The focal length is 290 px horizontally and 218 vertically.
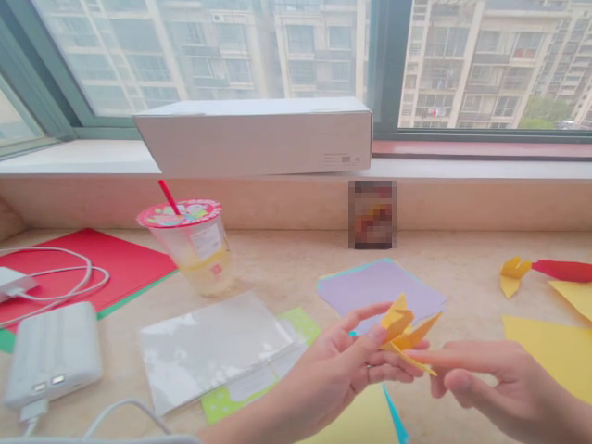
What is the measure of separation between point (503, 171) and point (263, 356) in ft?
1.89

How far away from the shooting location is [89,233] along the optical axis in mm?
731

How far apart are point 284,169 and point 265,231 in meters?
0.19

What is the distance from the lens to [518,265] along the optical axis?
15.77 inches

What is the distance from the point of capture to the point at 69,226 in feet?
2.42

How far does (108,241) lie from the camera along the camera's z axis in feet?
2.26

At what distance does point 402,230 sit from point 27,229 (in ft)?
2.62

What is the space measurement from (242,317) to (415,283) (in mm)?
267

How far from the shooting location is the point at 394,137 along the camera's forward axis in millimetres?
725

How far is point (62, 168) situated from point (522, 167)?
35.30 inches

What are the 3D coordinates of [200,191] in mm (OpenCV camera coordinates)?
(-176, -80, 631)

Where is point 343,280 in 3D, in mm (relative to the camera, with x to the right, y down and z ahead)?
(80, 127, 480)

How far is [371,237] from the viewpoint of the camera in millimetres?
532

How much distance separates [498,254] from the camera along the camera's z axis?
495 millimetres

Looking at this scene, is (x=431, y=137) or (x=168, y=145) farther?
(x=431, y=137)

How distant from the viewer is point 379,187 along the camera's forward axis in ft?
1.68

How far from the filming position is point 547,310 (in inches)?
13.81

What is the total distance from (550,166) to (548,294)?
0.36m

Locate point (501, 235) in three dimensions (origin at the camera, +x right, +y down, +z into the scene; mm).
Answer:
(444, 38, 555)
